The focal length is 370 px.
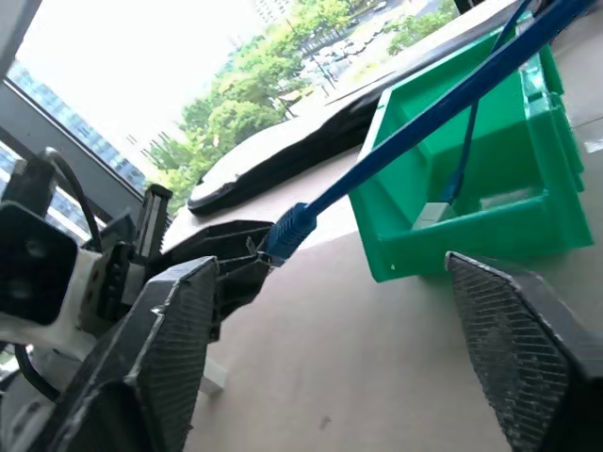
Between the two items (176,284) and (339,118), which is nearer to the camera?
(176,284)

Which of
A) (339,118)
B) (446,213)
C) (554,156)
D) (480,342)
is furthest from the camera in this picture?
(339,118)

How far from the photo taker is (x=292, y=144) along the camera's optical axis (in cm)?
55.9

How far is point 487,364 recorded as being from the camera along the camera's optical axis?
3.20 inches

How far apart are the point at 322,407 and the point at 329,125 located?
1.255 feet

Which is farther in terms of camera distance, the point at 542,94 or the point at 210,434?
the point at 210,434

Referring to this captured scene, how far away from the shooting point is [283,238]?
0.142 meters

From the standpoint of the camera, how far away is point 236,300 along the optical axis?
0.575 feet

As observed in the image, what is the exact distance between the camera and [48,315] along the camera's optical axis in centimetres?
15.7

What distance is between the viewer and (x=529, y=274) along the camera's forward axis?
0.245ft

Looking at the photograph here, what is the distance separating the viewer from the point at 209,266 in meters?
0.096

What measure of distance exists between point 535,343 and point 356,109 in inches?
18.11

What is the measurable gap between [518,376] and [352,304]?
218mm

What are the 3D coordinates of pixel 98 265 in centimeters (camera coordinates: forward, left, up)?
(19.1, 10.2, -2.0)

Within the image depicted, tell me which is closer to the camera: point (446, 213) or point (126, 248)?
point (126, 248)

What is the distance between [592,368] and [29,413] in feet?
0.853

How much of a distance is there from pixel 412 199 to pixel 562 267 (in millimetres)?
102

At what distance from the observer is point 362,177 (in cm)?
11.3

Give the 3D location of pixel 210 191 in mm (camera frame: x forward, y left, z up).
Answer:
(693, 160, 66)

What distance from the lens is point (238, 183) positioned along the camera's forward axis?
0.638 m

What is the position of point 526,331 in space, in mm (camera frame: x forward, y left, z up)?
(67, -42, -19)

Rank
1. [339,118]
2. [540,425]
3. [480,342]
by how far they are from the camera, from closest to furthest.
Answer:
[540,425], [480,342], [339,118]

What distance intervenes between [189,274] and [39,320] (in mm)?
114
